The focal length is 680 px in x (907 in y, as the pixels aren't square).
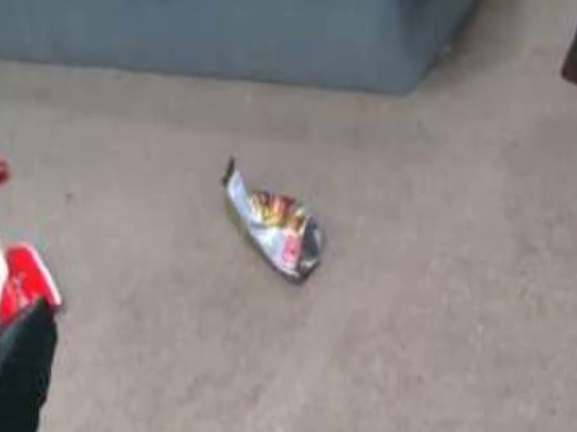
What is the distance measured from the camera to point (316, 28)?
1.05 m

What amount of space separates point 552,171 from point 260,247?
35.8cm

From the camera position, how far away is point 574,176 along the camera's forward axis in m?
0.81

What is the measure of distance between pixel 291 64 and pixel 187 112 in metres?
0.18

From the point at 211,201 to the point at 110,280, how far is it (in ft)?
0.51

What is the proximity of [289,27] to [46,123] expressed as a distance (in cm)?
44.2

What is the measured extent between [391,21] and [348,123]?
0.12 meters

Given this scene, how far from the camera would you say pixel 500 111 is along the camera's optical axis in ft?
3.06

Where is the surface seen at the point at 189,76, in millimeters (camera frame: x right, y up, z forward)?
(-177, 184, 1229)

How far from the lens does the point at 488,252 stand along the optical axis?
71.9 centimetres

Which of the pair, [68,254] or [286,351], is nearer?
[286,351]

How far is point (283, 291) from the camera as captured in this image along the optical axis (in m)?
0.74

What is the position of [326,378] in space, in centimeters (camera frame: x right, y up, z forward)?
(3.6, -11.7, 64.1)

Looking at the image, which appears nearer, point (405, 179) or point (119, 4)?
point (405, 179)

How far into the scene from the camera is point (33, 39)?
1.45 metres

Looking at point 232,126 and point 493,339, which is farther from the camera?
point 232,126

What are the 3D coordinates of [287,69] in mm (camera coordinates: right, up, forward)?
(-2, 176, 1123)

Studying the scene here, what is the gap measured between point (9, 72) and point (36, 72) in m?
0.08

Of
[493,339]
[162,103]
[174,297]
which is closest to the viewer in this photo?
[493,339]

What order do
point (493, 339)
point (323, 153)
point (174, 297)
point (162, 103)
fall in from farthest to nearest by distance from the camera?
point (162, 103) > point (323, 153) > point (174, 297) > point (493, 339)

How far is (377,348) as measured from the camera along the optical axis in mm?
657

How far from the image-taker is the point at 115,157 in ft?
3.44

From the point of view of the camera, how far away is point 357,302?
27.93 inches
